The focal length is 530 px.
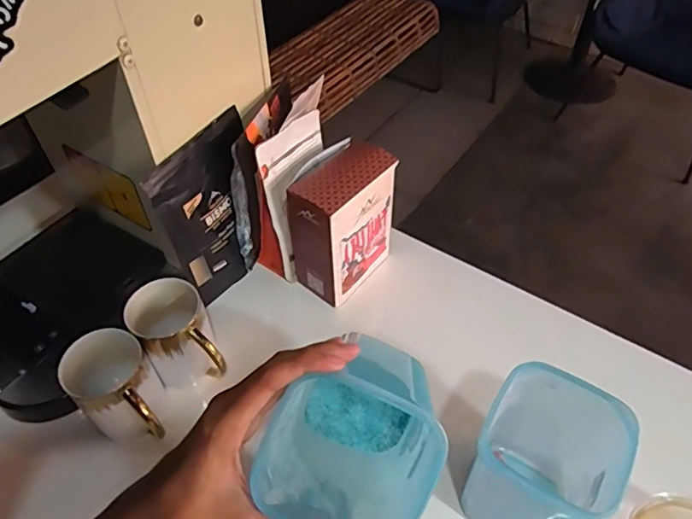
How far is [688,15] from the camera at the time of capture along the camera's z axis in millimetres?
1768

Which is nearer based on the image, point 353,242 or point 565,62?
point 353,242

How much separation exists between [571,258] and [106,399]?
1.57 meters

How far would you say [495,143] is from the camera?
6.647 feet

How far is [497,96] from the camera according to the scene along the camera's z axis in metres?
2.26

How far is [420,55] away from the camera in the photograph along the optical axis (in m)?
2.20

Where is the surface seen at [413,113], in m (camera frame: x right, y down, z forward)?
(0.278, -0.608, 2.205)

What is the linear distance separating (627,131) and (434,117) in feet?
2.40

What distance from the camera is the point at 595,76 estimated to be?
83.18 inches

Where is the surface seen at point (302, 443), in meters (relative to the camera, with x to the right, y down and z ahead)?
(-0.031, 0.134, 0.386)

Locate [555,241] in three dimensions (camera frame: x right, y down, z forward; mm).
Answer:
(695, -61, 1759)

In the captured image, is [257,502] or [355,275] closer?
[257,502]

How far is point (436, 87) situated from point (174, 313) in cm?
194.2

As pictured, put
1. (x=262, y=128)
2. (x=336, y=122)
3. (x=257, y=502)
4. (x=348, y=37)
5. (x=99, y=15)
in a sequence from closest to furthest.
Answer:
1. (x=257, y=502)
2. (x=99, y=15)
3. (x=262, y=128)
4. (x=348, y=37)
5. (x=336, y=122)

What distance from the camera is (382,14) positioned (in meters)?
1.97

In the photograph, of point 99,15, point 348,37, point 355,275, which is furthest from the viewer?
point 348,37

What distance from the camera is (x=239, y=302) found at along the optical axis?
62.1 centimetres

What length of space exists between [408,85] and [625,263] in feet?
3.60

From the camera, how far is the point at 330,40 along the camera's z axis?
5.997 feet

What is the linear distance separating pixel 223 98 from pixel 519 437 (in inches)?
16.87

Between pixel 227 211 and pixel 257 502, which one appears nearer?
pixel 257 502

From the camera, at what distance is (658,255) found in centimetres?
172.0

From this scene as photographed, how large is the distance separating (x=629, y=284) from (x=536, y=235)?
0.32 metres
